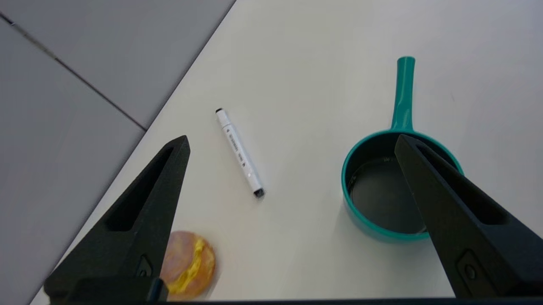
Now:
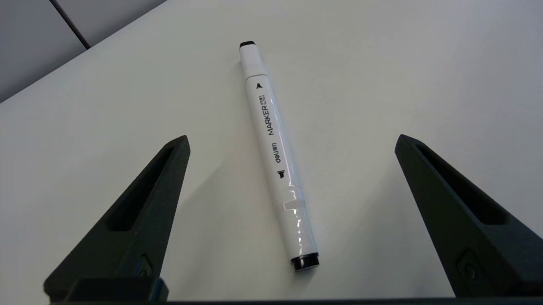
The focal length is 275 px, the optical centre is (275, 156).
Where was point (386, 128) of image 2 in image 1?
[285, 132]
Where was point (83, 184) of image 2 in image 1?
hidden
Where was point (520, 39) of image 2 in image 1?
[345, 68]
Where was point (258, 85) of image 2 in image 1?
[228, 130]
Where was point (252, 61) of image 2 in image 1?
[222, 119]
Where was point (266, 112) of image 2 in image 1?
[233, 141]
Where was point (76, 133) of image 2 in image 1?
hidden
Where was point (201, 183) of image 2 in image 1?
[216, 177]
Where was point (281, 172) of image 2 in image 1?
[243, 164]
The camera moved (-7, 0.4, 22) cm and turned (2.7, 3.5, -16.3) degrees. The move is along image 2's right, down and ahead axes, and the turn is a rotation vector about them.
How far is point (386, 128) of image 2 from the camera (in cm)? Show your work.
Same point in image 1: (285, 132)
Lens distortion: small
Corrected for the turn = (285, 132) rotated by (-2.7, -3.5, 16.3) degrees = (273, 146)
Disparity in x = 273 - 386 = -113 px
Pixels from centre = 273 - 275 = -2 px
Depth = (focal length * move right - pixels from centre * move ahead) / disparity = (275 * (-7) - (-2) * 22) / (-113) = (-1925 - (-44)) / (-113) = -1881 / (-113) = 16.6 cm
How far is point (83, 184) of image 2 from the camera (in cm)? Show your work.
Same point in image 1: hidden, so can't triangulate
Depth ~ 16.1 cm
